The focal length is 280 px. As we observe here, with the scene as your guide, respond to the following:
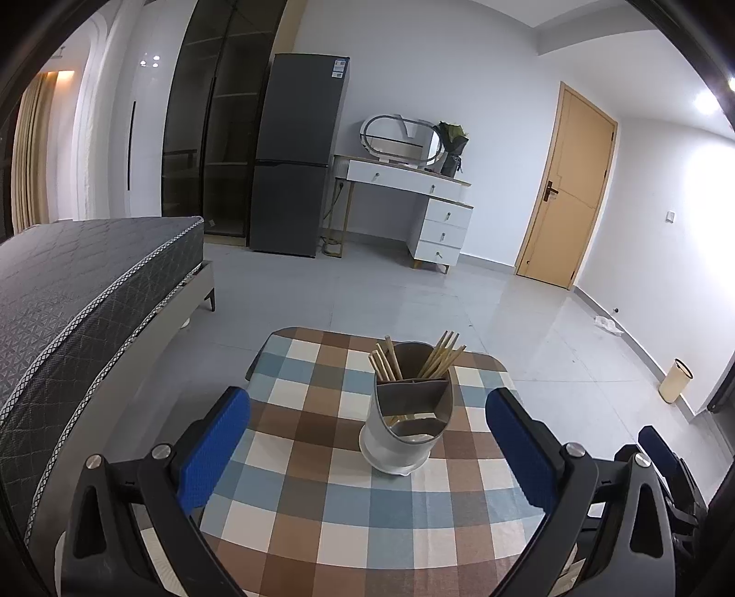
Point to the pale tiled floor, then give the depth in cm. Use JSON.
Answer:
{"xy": [413, 294], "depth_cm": 172.4}

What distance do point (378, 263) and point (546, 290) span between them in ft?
5.780

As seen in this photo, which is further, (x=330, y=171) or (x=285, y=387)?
(x=330, y=171)

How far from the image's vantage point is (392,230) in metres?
2.356

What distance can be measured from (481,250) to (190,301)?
2.395 meters

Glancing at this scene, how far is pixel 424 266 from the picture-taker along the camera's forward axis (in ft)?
7.154

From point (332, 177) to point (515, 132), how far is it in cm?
166.4

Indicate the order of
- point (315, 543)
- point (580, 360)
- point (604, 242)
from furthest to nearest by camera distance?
point (604, 242), point (580, 360), point (315, 543)

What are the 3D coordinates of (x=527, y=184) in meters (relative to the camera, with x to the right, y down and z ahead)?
(1.470, -1.176, 2.104)

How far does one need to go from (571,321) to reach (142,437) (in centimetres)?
274.2

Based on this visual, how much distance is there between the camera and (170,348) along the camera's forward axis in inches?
36.31

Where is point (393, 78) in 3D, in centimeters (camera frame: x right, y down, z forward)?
(20.6, -181.6, 163.2)

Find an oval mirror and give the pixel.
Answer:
(399, 139)

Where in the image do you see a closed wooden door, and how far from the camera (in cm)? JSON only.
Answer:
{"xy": [570, 193], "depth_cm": 211.5}

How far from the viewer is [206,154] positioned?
59.02 inches

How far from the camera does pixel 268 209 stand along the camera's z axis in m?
1.675

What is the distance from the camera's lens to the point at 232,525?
258 millimetres

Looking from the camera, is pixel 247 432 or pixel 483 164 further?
pixel 483 164

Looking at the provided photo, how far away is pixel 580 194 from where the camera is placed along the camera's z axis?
2.111 meters

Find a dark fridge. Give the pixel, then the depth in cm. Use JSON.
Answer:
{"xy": [299, 152], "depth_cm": 149.0}

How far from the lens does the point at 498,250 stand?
2.467 metres

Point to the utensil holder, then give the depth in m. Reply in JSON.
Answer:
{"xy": [407, 429], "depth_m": 0.343}

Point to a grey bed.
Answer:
[82,285]
